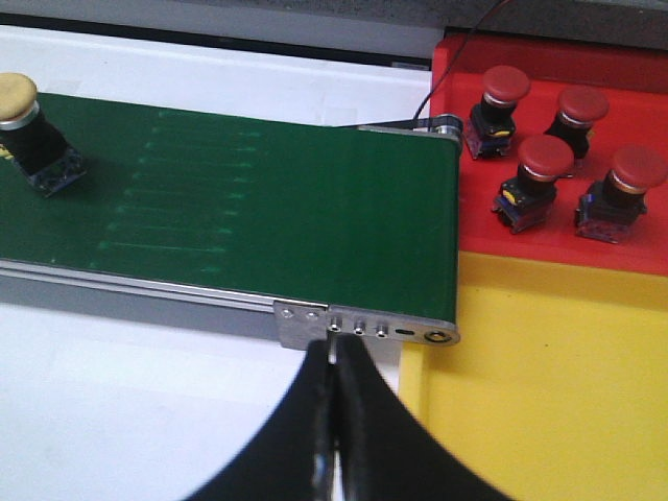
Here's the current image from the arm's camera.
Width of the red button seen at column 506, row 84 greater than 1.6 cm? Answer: yes
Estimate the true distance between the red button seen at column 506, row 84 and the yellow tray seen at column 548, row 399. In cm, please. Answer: 23.5 cm
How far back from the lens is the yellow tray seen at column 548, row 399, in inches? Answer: 13.5 in
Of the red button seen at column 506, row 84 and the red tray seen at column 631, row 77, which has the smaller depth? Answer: the red button
